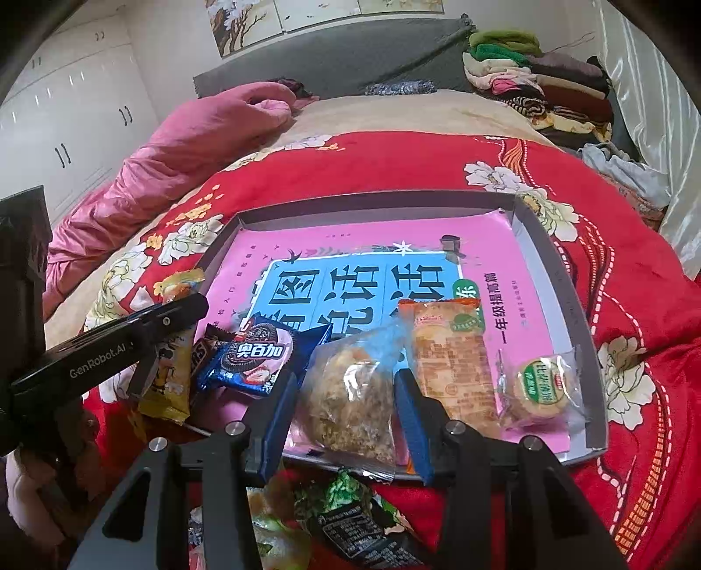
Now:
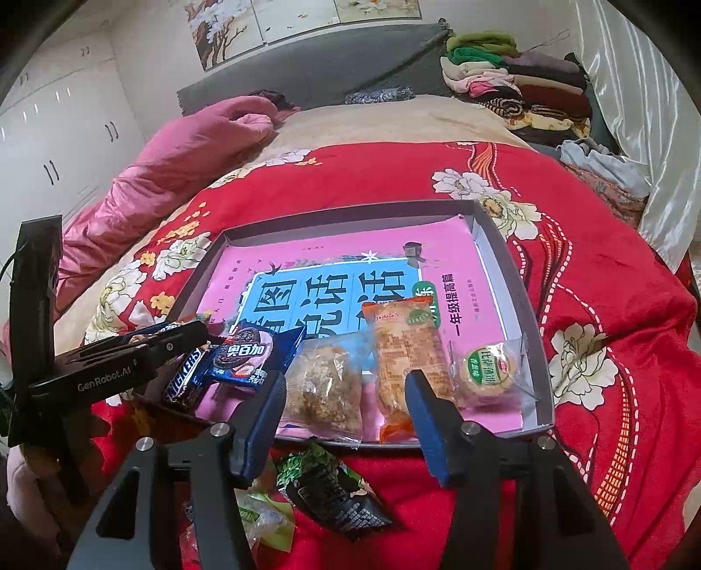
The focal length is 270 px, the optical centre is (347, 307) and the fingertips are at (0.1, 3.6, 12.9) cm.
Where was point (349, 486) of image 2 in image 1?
[383, 521]
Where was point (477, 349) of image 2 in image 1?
[531, 362]
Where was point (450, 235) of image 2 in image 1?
[490, 230]
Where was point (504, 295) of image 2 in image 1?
[551, 300]
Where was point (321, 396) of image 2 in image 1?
[347, 408]
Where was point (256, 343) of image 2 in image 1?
[273, 343]
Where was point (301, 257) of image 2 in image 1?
[324, 245]
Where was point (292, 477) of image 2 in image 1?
[315, 510]
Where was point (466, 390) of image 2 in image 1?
[519, 410]
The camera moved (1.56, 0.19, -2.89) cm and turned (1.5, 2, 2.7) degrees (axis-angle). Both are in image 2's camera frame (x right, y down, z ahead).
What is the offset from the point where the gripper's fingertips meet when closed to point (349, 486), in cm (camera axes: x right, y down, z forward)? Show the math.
Same point in image 1: (383, 521)
Lens distortion: too large to triangulate
Estimated depth ≈ 11.1 cm
Right of the camera ≈ 0.1 cm
Down from the camera ≈ 8.8 cm
From the fingertips = (right, down, depth) − fingertips = (0.1, 8.8, 11.1) − (0.1, 3.6, 12.9) = (0.0, 5.2, -1.8) cm
Would the fingertips close on that exact spot? no
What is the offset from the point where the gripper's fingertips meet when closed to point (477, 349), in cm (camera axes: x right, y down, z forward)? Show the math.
Same point in image 1: (531, 362)
Lens distortion: too large to triangulate
Estimated depth ≈ 14.4 cm
Right of the camera ≈ 7.6 cm
Down from the camera ≈ 2.5 cm
From the fingertips = (right, down, depth) − fingertips = (7.6, 2.5, 14.4) − (0.1, 3.6, 12.9) = (7.5, -1.1, 1.5) cm
Would the fingertips close on that exact spot? no
